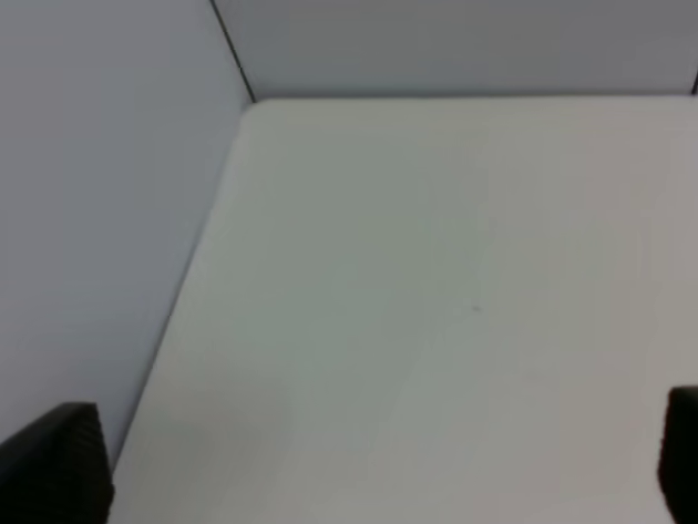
distance from camera to point 236,82?
62 centimetres.

distance from camera to point 412,363?
45 centimetres.

distance from camera to point 387,175?
55 centimetres.

